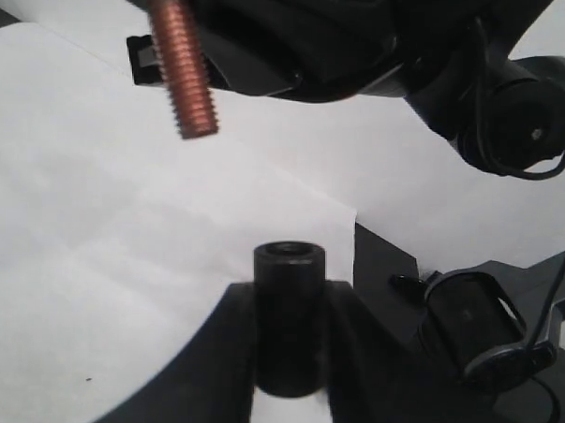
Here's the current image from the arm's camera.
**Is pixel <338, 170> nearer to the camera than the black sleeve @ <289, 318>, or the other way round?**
The black sleeve @ <289, 318> is nearer the lens.

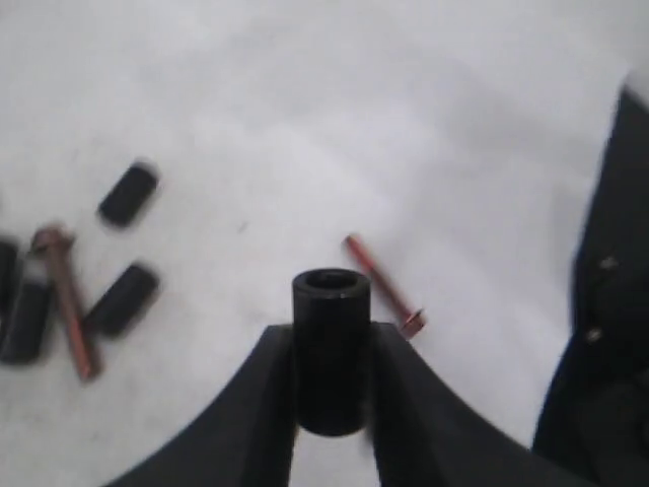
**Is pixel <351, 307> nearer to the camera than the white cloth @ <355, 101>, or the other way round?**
Pixel <351, 307> is nearer the lens.

